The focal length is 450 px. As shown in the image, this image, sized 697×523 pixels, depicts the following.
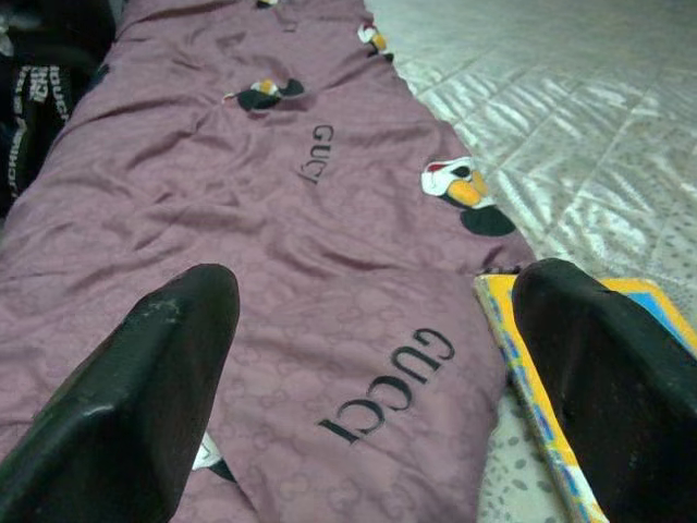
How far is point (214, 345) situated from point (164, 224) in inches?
12.19

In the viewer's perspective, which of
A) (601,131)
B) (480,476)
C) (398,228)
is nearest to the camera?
(480,476)

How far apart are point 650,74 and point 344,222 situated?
726 mm

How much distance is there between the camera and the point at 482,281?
33.8 cm

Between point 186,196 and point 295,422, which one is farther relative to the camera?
point 186,196

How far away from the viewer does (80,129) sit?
1.748 feet

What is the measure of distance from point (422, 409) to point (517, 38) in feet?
3.028

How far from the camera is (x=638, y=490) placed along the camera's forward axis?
63mm

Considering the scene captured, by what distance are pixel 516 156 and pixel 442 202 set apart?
0.583 ft

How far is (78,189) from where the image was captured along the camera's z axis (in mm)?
418

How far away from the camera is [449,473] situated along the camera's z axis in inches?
7.67

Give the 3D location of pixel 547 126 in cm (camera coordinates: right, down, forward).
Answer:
(26.6, -18.4, 60.1)

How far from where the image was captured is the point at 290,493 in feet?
0.627

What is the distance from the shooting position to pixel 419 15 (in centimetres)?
100.3

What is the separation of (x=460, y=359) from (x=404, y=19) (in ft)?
3.081

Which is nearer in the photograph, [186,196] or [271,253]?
[271,253]

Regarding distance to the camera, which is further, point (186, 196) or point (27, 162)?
point (27, 162)

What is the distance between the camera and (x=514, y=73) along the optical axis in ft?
2.461

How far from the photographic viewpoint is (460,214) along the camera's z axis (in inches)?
16.25

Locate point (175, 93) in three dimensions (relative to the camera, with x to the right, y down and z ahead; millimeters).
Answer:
(-229, -220, 575)

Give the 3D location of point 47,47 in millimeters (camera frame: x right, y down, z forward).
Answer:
(-571, -403, 828)

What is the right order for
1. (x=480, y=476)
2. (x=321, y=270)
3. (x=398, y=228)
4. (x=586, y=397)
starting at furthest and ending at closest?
(x=398, y=228) > (x=321, y=270) > (x=480, y=476) > (x=586, y=397)

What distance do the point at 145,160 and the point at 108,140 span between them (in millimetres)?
76
